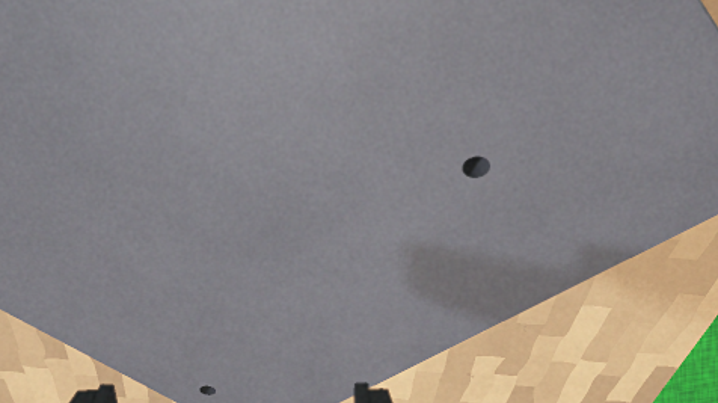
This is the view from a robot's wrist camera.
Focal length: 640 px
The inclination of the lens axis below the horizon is 48 deg.
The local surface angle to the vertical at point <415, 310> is 90 deg.
